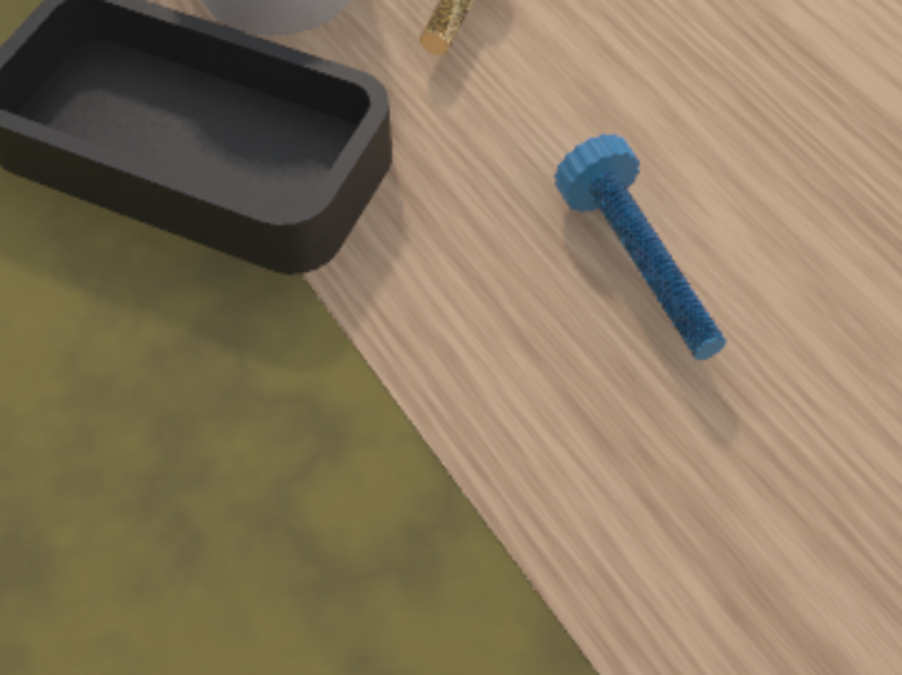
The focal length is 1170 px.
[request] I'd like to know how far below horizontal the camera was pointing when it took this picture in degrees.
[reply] 58
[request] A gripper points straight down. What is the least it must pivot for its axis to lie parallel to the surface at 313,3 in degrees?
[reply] 9
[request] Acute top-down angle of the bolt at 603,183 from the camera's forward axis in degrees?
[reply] 23
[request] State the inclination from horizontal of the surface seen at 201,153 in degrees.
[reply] 0
